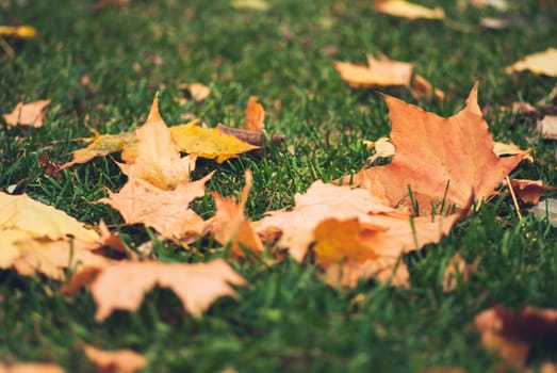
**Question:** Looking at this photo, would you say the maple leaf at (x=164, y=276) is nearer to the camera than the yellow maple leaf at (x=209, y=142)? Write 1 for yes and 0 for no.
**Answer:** 1

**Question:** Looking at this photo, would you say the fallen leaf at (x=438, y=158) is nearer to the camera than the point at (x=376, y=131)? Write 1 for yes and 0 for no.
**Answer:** 1

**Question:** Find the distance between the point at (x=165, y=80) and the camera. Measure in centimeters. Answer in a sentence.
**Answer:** The distance from the camera to the point at (x=165, y=80) is 108.5 centimeters.

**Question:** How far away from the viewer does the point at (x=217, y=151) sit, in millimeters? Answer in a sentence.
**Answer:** In camera coordinates, the point at (x=217, y=151) has a depth of 828 millimeters.

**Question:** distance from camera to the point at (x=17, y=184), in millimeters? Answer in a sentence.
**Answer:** The point at (x=17, y=184) has a depth from the camera of 816 millimeters.

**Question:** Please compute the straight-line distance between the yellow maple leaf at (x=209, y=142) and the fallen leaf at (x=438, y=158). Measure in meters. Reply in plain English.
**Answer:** Straight-line distance, the yellow maple leaf at (x=209, y=142) to the fallen leaf at (x=438, y=158): 0.209 meters.

